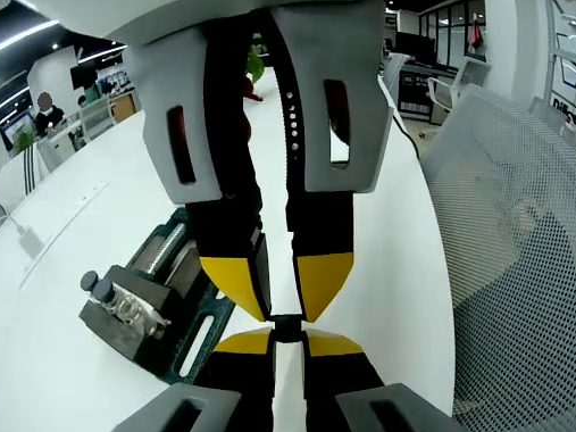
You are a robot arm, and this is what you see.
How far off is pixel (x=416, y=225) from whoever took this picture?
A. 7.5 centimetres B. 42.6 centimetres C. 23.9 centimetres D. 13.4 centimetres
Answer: C
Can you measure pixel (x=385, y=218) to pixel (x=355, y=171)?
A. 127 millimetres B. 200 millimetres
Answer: B
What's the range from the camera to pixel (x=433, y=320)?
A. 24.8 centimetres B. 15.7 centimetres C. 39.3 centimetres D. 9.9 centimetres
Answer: B
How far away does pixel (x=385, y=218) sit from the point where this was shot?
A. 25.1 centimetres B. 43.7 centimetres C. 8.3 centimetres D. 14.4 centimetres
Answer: A
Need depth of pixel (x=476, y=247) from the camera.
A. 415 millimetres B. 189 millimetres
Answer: B
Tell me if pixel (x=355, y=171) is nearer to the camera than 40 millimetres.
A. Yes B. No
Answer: B
